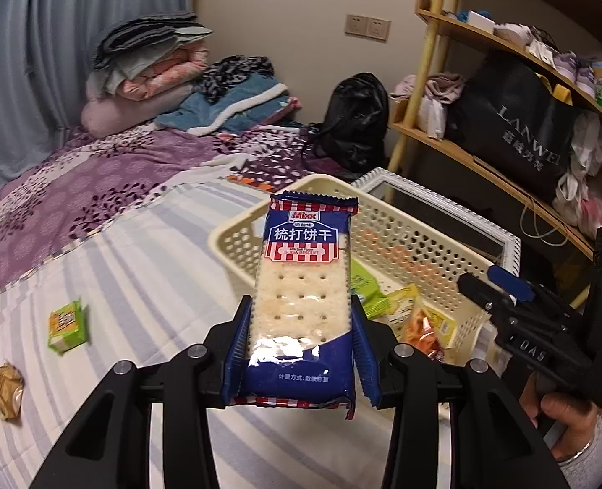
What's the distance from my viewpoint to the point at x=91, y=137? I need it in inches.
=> 32.0 in
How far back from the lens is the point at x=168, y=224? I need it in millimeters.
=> 417 mm
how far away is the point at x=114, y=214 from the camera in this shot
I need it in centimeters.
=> 53.0 cm
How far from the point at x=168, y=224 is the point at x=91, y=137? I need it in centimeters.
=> 93.7 cm
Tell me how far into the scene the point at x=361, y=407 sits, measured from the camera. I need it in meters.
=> 0.219 m
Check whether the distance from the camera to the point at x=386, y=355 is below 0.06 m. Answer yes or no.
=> no
